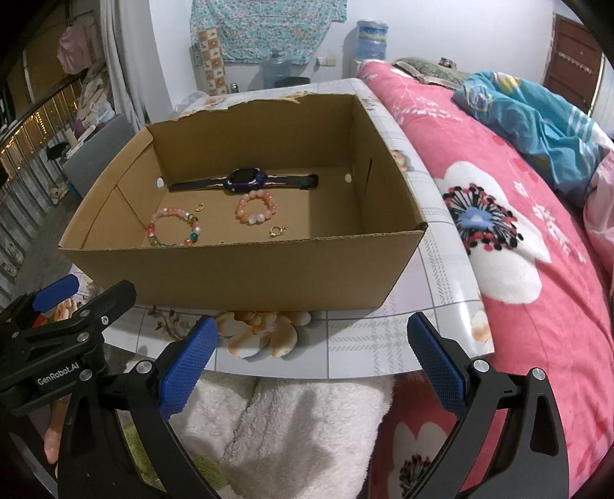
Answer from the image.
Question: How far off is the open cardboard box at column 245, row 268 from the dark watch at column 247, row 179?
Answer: About 19.7 cm.

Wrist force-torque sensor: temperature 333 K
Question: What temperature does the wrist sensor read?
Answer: The wrist sensor reads 333 K.

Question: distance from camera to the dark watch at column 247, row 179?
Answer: About 29.5 cm.

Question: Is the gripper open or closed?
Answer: The gripper is open.

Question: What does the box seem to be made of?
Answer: Brown cardboard

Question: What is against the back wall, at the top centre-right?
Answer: A large blue water bottle

